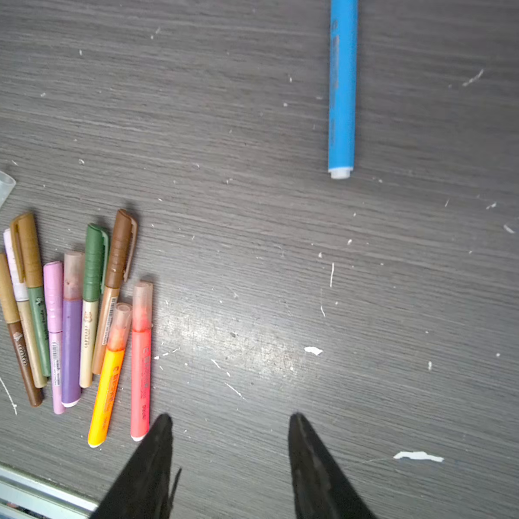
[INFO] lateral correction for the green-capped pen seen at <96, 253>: left
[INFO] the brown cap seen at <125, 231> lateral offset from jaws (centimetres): left by 9
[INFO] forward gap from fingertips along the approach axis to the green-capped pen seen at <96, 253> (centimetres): 15
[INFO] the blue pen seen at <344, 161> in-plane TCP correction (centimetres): right by 7, then up by 6
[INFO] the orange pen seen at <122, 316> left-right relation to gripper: left
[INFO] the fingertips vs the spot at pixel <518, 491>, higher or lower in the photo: higher
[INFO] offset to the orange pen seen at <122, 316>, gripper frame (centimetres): left by 10, then down by 5, then forward by 13
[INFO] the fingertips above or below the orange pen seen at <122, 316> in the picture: below
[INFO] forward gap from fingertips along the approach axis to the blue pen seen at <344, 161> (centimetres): 13
